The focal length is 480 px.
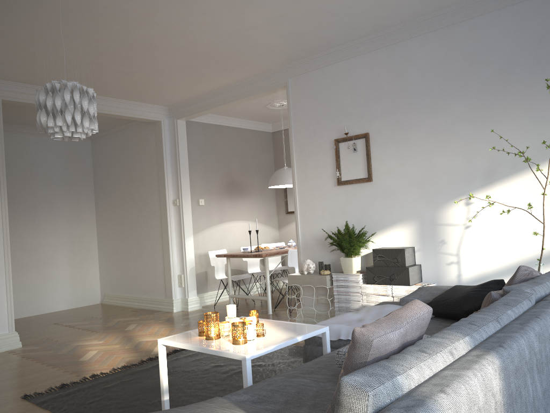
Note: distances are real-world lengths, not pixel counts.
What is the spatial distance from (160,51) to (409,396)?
162 inches

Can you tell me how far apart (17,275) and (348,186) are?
507 centimetres

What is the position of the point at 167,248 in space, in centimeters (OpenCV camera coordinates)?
(-147, 47, 651)

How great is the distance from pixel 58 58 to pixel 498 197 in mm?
4081

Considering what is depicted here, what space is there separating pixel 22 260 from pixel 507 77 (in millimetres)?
6596

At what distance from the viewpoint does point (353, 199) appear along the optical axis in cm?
469

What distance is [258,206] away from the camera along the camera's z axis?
25.8 feet

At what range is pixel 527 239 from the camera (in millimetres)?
3667

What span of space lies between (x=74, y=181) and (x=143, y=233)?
1.66 m

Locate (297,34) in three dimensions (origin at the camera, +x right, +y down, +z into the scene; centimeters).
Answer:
(20, -161, 428)

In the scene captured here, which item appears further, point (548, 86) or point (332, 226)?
point (332, 226)

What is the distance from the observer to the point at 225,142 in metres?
7.38

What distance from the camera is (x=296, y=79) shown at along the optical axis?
5115 millimetres

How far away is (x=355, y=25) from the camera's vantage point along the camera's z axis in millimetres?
4162

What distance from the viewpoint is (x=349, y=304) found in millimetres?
4465

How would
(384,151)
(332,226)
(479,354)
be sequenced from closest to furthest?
1. (479,354)
2. (384,151)
3. (332,226)

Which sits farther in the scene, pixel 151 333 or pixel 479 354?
pixel 151 333

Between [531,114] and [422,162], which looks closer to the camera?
[531,114]

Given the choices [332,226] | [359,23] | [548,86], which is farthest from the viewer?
[332,226]

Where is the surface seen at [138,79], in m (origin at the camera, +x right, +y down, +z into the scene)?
(-1.50, -1.47, 5.24)

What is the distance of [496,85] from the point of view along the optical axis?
3.78 m

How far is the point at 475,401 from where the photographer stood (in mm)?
1217

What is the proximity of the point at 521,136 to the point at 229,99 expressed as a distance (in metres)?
3.35
